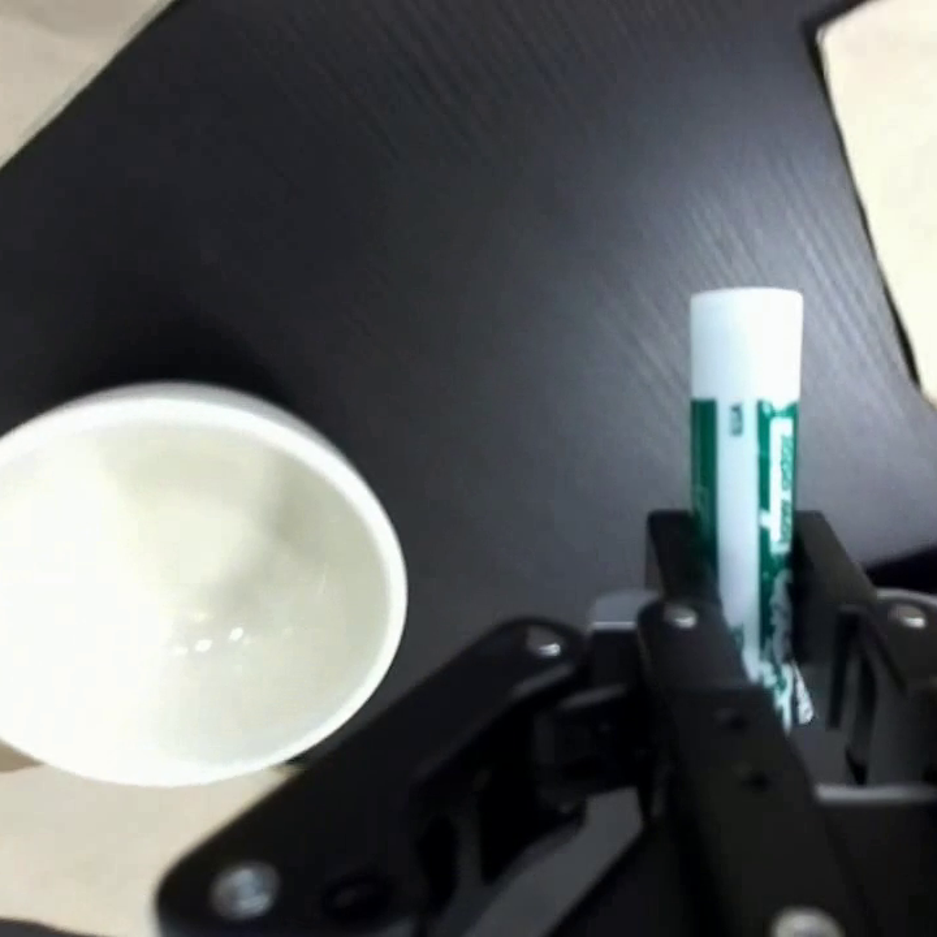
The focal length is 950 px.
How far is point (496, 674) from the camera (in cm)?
11.3
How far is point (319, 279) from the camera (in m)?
0.29
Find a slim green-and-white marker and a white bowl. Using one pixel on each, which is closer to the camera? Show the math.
Slim green-and-white marker: pixel (747, 320), depth: about 15.1 cm
White bowl: pixel (158, 587), depth: about 32.0 cm
Comparison: 15.1 < 32.0
Closer: slim green-and-white marker
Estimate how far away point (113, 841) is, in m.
0.36
